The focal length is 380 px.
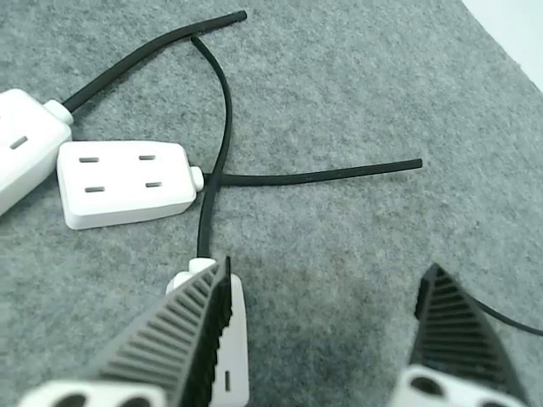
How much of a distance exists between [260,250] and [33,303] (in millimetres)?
94

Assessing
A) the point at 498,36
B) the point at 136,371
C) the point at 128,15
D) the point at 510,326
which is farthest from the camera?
the point at 498,36

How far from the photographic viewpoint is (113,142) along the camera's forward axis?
15.0 centimetres

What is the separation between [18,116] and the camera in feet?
0.459

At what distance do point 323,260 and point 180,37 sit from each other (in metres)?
0.141

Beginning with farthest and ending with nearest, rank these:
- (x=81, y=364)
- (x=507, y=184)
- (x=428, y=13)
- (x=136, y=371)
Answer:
(x=428, y=13) > (x=507, y=184) > (x=81, y=364) > (x=136, y=371)

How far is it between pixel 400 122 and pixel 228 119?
0.432ft

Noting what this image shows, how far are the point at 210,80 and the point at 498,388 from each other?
0.604 ft

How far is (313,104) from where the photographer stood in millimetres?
233

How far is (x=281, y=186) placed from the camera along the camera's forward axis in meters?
0.202

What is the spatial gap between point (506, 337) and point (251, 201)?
0.594 feet

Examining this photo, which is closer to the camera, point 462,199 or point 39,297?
point 39,297

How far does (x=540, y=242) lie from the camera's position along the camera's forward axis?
0.284 m

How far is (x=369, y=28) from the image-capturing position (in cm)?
28.5

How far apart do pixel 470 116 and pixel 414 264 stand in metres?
0.151

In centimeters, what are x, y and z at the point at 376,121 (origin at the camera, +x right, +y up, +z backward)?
(7.0, 5.5, -25.3)

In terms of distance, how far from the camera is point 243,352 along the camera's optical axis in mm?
144

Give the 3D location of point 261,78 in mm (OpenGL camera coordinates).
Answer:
(-5, 73, -223)

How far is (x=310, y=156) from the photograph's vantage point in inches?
8.57

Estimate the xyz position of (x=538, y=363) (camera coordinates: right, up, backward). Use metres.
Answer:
(0.169, -0.100, -0.239)

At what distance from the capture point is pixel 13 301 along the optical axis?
0.446 feet

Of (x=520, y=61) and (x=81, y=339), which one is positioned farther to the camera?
(x=520, y=61)
